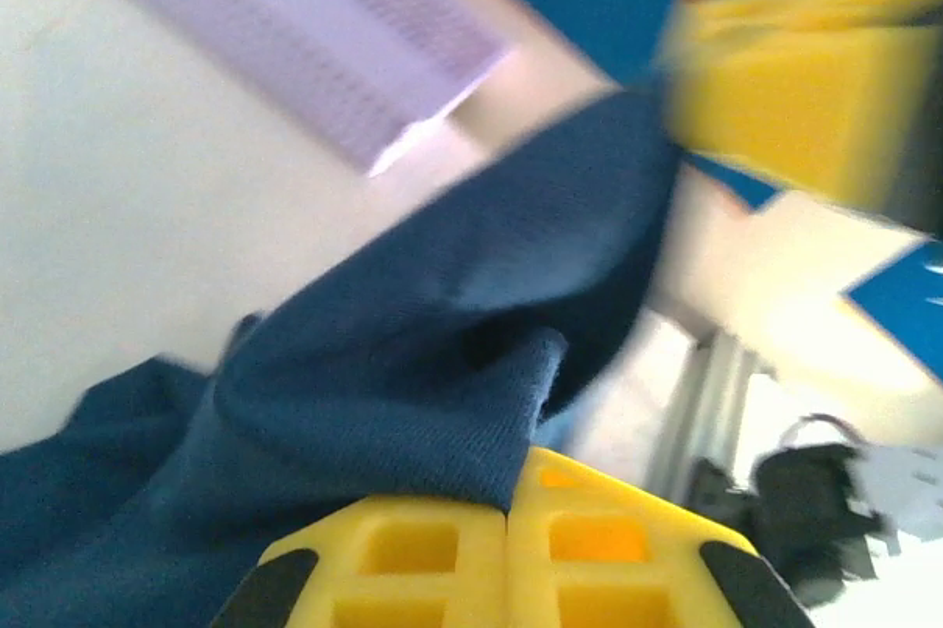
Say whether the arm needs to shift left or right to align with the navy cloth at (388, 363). left
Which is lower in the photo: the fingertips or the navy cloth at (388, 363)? the fingertips
